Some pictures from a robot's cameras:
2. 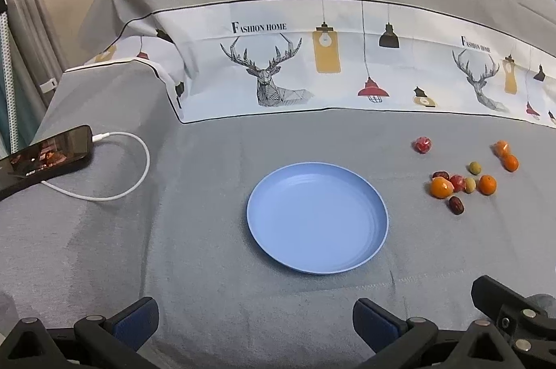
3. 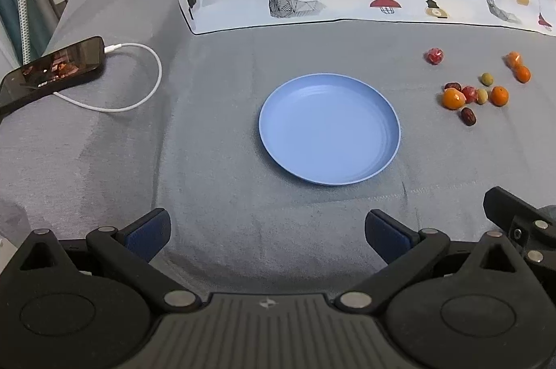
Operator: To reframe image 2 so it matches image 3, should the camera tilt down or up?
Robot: down
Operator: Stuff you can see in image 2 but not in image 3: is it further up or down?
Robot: up
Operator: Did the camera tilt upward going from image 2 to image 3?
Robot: no
